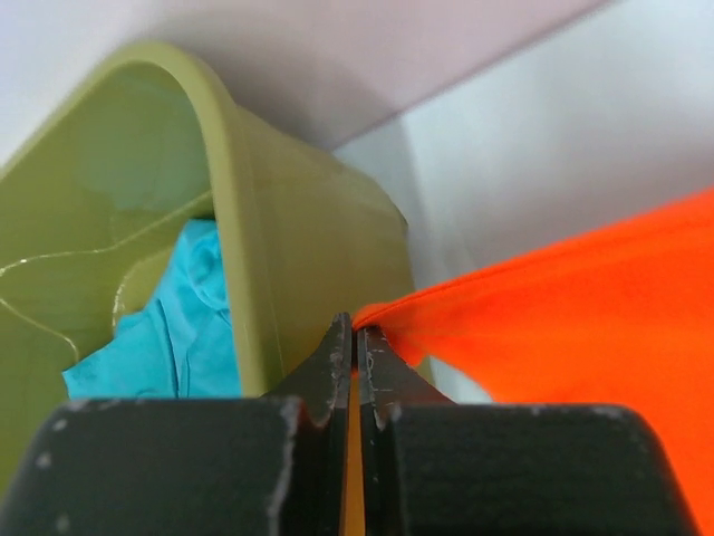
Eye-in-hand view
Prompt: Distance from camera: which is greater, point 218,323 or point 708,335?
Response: Point 218,323.

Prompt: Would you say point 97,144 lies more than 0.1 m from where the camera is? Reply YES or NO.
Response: YES.

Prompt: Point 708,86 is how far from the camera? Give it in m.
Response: 0.181 m.

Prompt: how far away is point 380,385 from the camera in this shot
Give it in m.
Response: 0.083 m.

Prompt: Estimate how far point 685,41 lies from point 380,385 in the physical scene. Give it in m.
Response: 0.213 m.

